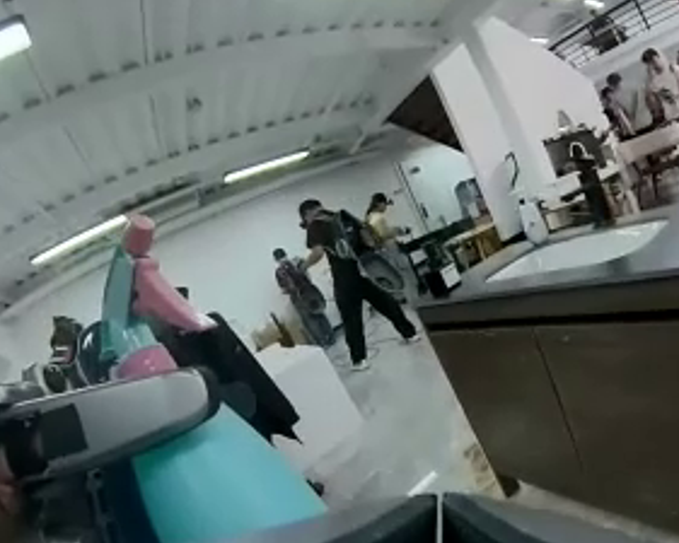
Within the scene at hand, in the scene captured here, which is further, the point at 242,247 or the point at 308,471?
the point at 242,247

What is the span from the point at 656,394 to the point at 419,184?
17.704 ft

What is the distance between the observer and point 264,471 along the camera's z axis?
0.173 m

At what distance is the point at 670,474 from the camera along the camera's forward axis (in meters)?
0.432

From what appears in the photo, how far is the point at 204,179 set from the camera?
4811mm

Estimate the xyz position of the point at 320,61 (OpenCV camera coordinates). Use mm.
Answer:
(-262, -2085, 3506)

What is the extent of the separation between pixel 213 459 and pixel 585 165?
992mm

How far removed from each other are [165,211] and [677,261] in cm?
528.2

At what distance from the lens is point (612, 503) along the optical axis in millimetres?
587

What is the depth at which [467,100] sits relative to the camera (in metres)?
4.001

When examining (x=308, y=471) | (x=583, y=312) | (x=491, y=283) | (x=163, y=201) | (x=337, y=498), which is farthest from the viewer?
(x=163, y=201)

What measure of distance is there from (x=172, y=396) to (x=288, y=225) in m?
5.076

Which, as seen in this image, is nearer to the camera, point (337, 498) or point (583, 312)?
point (583, 312)

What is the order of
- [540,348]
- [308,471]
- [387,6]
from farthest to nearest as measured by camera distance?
[387,6] → [308,471] → [540,348]

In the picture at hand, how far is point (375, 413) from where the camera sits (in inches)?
87.67

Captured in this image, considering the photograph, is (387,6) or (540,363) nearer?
(540,363)

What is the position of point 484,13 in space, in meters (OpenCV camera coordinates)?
(1.223, -2.503, 2.945)

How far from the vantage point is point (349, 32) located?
3.119 metres

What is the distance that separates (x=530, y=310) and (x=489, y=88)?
3408mm

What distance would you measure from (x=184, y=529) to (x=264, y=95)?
4167mm

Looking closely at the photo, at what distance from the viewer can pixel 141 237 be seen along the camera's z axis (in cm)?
19.6

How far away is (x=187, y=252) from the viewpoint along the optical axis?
191.25 inches

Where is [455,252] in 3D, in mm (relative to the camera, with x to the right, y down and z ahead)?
(1275, -233, 3928)
